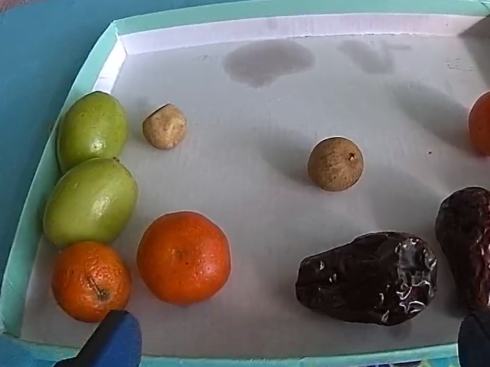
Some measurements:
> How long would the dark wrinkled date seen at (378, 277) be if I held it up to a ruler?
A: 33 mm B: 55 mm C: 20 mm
B
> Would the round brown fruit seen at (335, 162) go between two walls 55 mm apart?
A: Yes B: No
A
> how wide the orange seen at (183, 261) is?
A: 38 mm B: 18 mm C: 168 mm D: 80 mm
A
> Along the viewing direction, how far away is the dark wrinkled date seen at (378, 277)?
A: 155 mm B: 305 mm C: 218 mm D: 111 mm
A
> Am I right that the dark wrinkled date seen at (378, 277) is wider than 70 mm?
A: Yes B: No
B
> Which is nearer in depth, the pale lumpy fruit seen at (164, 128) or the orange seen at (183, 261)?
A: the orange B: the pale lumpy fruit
A
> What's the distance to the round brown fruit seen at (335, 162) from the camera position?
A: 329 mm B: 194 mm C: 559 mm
B
